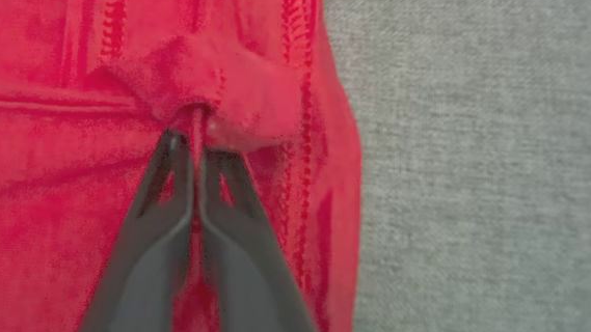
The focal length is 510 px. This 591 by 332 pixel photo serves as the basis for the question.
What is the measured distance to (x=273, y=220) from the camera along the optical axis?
108 millimetres

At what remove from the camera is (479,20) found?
0.125m

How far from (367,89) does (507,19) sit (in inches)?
1.42

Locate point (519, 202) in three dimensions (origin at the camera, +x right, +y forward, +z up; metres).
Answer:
(0.044, 0.118, -0.007)

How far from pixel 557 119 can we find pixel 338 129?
0.151 ft

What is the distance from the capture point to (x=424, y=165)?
0.119m

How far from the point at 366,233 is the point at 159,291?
0.189 ft

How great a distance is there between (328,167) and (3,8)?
0.301 feet

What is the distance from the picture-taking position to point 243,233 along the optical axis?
77 millimetres

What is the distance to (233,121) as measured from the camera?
0.086 metres

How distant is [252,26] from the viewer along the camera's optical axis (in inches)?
4.47

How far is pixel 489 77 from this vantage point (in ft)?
0.403

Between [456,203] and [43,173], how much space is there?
8.9 centimetres

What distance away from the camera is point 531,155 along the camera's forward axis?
0.120m

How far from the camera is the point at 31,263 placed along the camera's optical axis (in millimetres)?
107

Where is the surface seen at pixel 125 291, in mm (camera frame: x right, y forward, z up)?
(-22, 66, -16)

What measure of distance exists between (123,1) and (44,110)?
3.2 centimetres

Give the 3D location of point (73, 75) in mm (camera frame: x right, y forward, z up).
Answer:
(-51, 110, 20)
